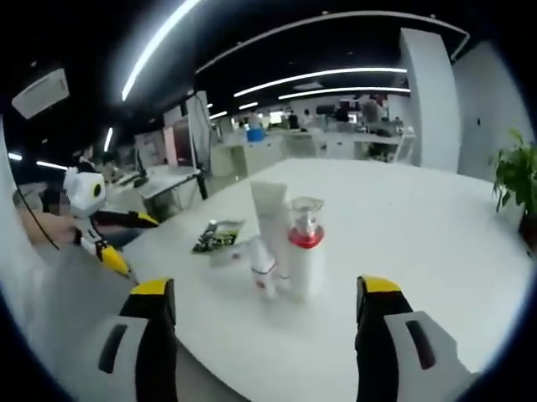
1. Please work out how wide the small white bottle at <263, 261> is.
Approximately 0.034 m.
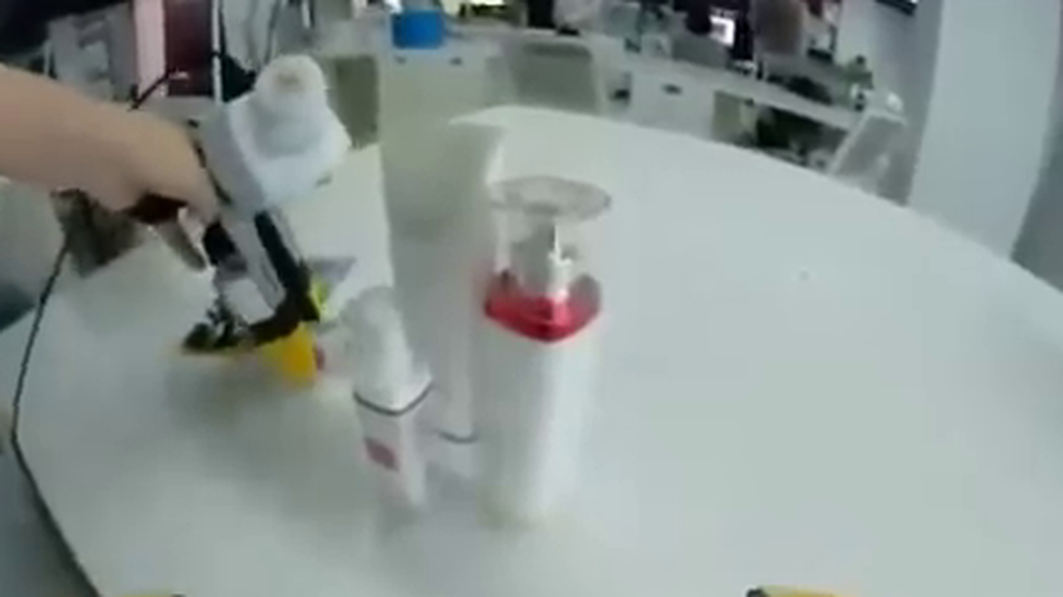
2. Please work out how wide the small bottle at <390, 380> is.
Approximately 0.033 m.
